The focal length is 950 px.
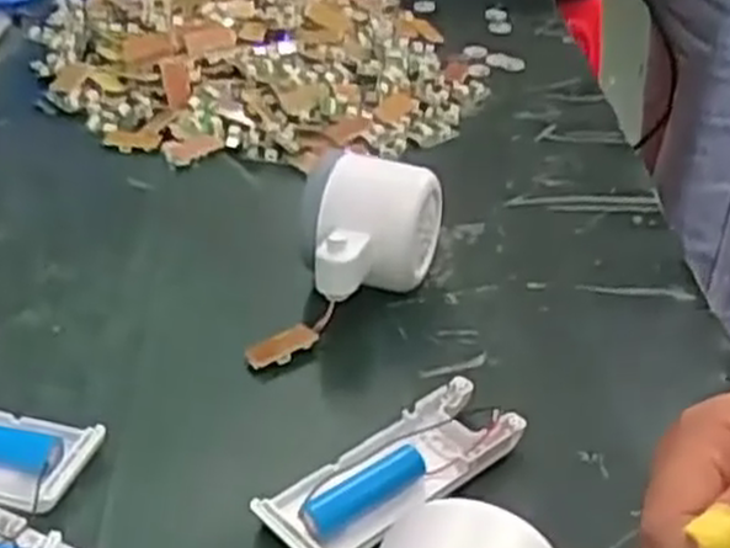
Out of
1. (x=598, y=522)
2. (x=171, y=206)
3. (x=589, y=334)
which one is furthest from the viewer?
(x=171, y=206)

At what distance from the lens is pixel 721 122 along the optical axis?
2.755 ft

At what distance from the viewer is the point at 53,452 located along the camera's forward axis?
0.361m

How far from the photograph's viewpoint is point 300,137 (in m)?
0.581

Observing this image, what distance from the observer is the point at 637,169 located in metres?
0.564

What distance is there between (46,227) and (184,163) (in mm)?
93

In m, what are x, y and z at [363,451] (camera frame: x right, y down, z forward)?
(0.000, 0.070, 0.366)

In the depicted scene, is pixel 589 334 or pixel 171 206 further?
pixel 171 206

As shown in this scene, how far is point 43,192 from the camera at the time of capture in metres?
0.543

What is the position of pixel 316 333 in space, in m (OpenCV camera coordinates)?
(-0.020, 0.027, 0.428)

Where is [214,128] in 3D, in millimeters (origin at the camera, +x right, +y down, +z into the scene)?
(-87, -84, 591)

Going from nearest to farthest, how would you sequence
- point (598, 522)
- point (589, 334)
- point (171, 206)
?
point (598, 522) → point (589, 334) → point (171, 206)

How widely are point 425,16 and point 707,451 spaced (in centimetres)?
54.1

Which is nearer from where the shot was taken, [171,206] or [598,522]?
[598,522]

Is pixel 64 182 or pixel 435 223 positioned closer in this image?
pixel 435 223

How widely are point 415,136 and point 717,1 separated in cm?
39.7

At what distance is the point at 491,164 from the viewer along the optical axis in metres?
0.569

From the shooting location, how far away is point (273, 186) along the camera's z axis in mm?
547

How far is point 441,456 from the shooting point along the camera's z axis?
36.9 centimetres

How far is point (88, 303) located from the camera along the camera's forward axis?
17.94 inches

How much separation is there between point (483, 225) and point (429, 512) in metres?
0.255

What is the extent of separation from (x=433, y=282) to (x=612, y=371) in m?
0.104

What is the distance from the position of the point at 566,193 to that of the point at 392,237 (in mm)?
148
